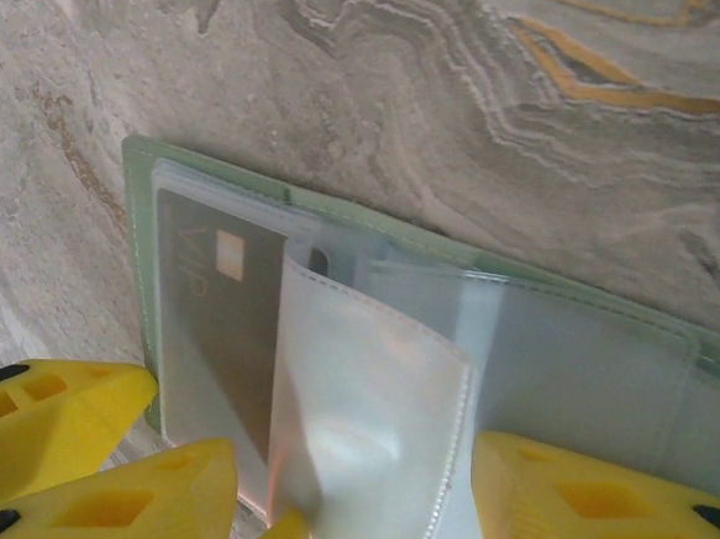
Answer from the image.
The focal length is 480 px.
(1) Which is the more distant of point x=356, y=310 and point x=116, y=127?
Solution: Point x=116, y=127
(2) Looking at this photo, what's the depth of point x=494, y=500? (Unit: mm)
Solution: 81 millimetres
(3) What's the length of the vector from point x=356, y=310 to point x=510, y=184? (Unit: mm)
Solution: 35 millimetres
(4) Work out how far point x=647, y=197 is from the camera's viewpoint. (Unit: mm)
Solution: 73 millimetres
(5) Depth order question: does point x=510, y=184 come after point x=30, y=522 going away from the camera? Write 1 for yes and 0 for no.
Solution: 1
(6) How far back from the lens is point x=306, y=538? (Unit: mm)
Solution: 116 millimetres
